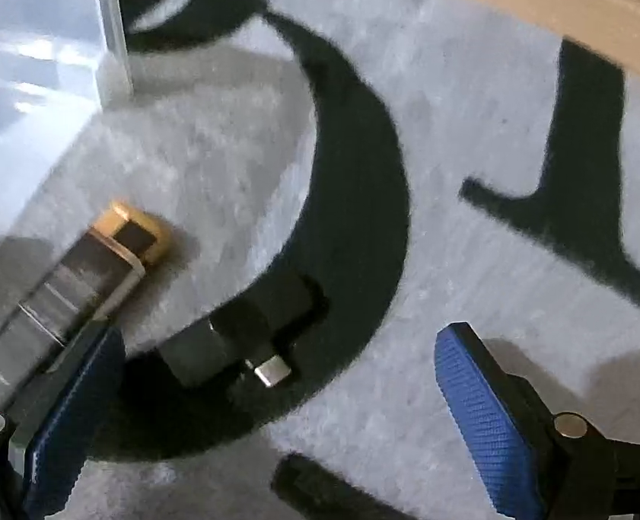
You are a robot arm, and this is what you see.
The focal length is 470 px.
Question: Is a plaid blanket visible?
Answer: no

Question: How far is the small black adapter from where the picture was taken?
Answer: about 123 mm

